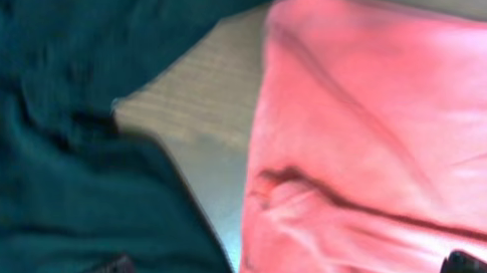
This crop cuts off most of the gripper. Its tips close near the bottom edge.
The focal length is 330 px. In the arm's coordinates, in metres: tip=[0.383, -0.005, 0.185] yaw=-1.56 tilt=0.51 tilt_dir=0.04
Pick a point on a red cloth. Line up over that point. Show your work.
Red cloth: at (430, 143)
Spot straight below the gripper: (291, 204)
Error right in the image ≈ 0.123 m
Error up in the image ≈ 0.055 m
Image right, in the arm's axes = (cos(yaw), sin(yaw)) = (cos(-1.56), sin(-1.56)) = (0.011, -1.000)
Image up, in the arm's axes = (-sin(yaw), cos(yaw)) = (1.000, 0.011)
Move = error right × image right + error up × image up = 0.123 × (0.011, -1.000) + 0.055 × (1.000, 0.011) = (0.056, -0.122) m
Target = tip + move = (0.383, -0.005) + (0.056, -0.122) = (0.439, -0.127) m
Length of the move = √(0.056² + (-0.122)²) = 0.134 m
Lined up to begin with (within 0.02 m)? 0.134 ≥ 0.02, so no
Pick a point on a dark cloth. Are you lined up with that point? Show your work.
Dark cloth: at (77, 198)
Spot straight below the gripper: (291, 204)
Error right in the image ≈ -0.191 m
Error up in the image ≈ 0.004 m
Image right, in the arm's axes = (cos(yaw), sin(yaw)) = (cos(-1.56), sin(-1.56)) = (0.011, -1.000)
Image up, in the arm's axes = (-sin(yaw), cos(yaw)) = (1.000, 0.011)
Move = error right × image right + error up × image up = -0.191 × (0.011, -1.000) + 0.004 × (1.000, 0.011) = (0.002, 0.191) m
Target = tip + move = (0.383, -0.005) + (0.002, 0.191) = (0.385, 0.186) m
Length of the move = √(0.002² + 0.191²) = 0.191 m
Lined up (within 0.02 m)? 0.191 ≥ 0.02, so no
